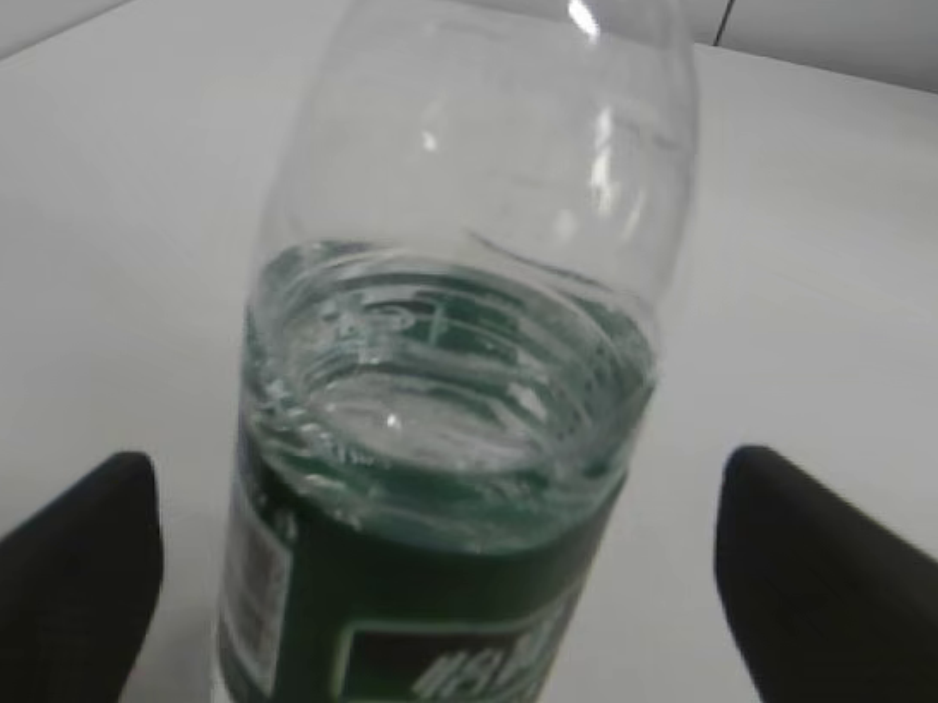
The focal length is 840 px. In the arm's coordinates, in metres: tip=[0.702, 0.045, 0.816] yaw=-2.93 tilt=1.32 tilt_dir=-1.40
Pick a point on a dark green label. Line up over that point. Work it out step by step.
Dark green label: pixel (438, 618)
Where the gripper would land: (439, 512)
Gap right in the image ~ 0.000 m
Gap up in the image ~ -0.015 m
Image right, in the arm's axes = (cos(yaw), sin(yaw)) = (cos(-2.93), sin(-2.93)) = (-0.978, -0.210)
Image up, in the arm's axes = (-sin(yaw), cos(yaw)) = (0.210, -0.978)
Move = gap right * image right + gap up * image up = 0.000 * (-0.978, -0.210) + (-0.015) * (0.210, -0.978) = (-0.003, 0.015) m
Goal = tip + move = (0.702, 0.045) + (-0.003, 0.015) = (0.699, 0.060) m
Distance to move = sqrt((-0.003)**2 + 0.015**2) = 0.015 m
Lined up already (within 0.02 m)? 0.015 < 0.02, so yes
